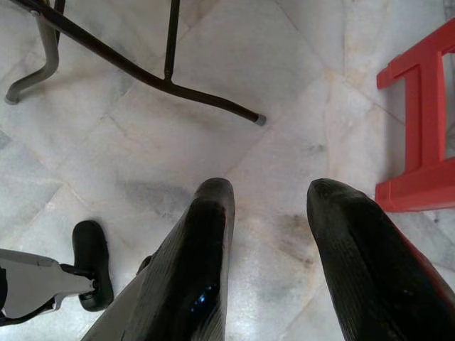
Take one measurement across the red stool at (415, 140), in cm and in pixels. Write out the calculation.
Actual span ≈ 33.1 cm
Edges: (415, 45), (415, 210)
Span in the image = 210 - 45 = 165 px
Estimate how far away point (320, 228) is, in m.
0.09
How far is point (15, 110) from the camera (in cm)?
71.5
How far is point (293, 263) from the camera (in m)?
0.64
